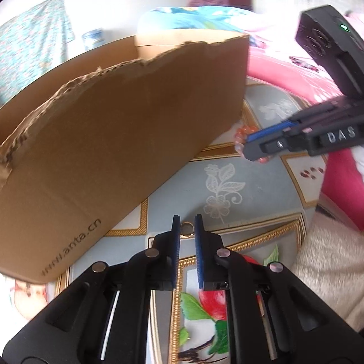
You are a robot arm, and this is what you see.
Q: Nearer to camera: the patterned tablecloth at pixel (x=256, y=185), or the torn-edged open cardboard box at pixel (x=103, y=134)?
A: The torn-edged open cardboard box.
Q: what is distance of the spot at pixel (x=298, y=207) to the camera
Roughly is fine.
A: Approximately 13 centimeters.
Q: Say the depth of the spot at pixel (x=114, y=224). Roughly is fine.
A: Approximately 13 centimeters.
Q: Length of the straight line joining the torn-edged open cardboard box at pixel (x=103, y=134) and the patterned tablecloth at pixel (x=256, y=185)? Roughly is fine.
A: Approximately 13 centimeters.
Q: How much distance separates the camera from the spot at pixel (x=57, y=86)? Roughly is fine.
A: Approximately 18 centimeters.
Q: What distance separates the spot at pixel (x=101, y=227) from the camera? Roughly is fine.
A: Approximately 12 centimeters.
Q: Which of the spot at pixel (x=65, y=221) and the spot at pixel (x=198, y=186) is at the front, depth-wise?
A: The spot at pixel (x=65, y=221).
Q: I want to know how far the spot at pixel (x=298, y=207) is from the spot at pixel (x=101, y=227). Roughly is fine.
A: Approximately 17 centimeters.
